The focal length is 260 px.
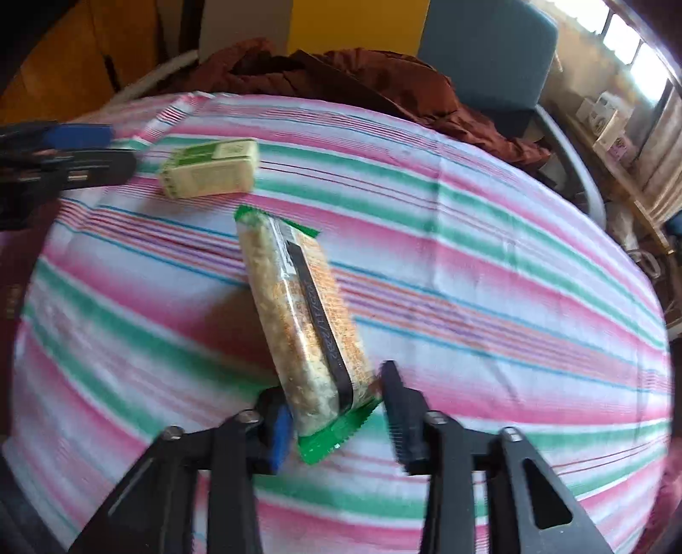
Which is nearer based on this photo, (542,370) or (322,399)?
(322,399)

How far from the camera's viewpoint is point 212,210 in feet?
0.54

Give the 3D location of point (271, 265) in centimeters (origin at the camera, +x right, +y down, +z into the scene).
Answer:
(-2.7, -1.3, 10.2)

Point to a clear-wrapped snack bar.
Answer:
(305, 315)

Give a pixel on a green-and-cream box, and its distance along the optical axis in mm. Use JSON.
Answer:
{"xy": [210, 168], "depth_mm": 147}

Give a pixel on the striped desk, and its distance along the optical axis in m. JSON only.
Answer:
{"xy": [490, 264], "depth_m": 0.169}

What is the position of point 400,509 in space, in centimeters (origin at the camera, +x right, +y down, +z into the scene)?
(3.2, 11.1, 10.3)

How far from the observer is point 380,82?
0.908ft

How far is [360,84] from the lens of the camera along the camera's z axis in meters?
0.27

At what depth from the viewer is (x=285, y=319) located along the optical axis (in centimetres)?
9.6

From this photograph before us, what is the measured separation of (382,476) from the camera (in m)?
0.11

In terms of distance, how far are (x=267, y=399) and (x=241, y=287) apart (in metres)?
0.08

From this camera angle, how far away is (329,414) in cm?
9.0

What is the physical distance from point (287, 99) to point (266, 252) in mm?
255

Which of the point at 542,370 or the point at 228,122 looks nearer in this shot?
the point at 542,370

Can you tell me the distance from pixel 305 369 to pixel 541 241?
236 millimetres

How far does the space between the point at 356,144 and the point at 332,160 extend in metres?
0.04

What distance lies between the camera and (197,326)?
5.25 inches

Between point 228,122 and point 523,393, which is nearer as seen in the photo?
point 523,393

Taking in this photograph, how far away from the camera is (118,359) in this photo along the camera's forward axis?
116mm
